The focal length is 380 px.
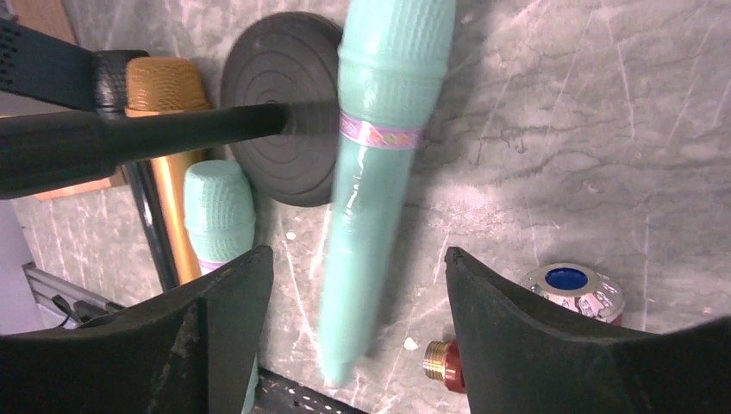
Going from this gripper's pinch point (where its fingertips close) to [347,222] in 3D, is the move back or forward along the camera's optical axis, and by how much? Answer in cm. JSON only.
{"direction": "forward", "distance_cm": 2.9}

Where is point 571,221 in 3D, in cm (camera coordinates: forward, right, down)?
(16.2, 8.7, 0.7)

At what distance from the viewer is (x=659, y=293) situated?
152mm

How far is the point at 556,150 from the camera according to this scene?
0.515 ft

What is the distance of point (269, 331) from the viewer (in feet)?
1.004

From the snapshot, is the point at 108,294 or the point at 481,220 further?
the point at 108,294

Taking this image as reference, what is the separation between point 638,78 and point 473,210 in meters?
0.083

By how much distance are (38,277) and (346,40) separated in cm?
72.2

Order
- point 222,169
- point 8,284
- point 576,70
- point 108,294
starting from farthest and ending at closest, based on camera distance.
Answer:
point 8,284, point 108,294, point 222,169, point 576,70

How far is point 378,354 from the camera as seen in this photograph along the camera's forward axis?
24.8 cm

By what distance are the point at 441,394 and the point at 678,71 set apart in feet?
0.663

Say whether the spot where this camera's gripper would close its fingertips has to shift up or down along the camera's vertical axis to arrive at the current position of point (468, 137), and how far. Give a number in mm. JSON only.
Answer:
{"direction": "up", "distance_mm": 50}

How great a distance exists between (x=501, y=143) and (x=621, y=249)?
0.066m

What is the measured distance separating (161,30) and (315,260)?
0.199 metres

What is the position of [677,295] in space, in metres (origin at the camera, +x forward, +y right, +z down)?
(0.149, 0.123, 0.036)

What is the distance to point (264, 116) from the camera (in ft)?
0.633

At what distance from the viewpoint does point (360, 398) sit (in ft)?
0.888

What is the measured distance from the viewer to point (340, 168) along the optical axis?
0.173 metres

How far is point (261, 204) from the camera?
0.868 feet

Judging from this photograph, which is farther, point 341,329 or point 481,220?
point 341,329

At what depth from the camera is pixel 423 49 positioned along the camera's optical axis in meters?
0.140

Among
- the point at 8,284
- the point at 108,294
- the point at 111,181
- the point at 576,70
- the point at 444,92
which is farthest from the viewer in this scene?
the point at 8,284

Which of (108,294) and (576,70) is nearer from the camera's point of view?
(576,70)

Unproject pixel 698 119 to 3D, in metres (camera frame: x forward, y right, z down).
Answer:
(0.130, 0.115, -0.030)

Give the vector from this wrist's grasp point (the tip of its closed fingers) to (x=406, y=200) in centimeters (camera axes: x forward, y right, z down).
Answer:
(5.3, 2.4, -2.1)

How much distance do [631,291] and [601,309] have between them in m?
0.033

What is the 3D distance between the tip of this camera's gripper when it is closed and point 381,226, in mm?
32
